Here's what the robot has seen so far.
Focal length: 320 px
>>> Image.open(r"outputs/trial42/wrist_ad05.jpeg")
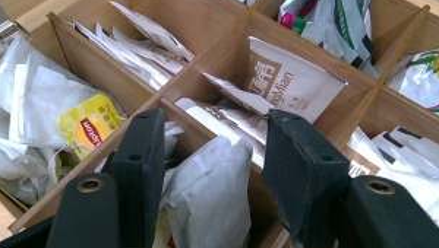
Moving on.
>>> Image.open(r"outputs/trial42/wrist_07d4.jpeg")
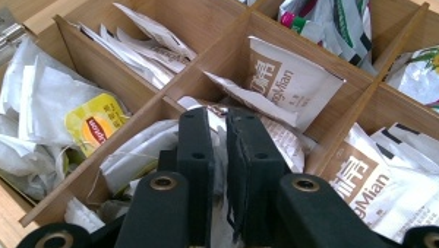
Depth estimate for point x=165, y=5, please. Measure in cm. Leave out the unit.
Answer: 19.9
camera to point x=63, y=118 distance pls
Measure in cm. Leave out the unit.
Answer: 13.3
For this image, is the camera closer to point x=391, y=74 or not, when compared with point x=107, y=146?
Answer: no
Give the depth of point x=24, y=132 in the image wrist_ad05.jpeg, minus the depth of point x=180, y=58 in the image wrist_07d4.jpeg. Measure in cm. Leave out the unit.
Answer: -8.4
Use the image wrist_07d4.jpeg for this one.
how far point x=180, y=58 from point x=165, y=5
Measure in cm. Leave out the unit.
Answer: 3.7
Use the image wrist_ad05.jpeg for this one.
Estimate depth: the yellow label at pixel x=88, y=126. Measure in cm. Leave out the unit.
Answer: 13.4
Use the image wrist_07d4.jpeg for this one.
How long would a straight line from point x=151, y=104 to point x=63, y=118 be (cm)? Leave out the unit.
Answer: 4.0
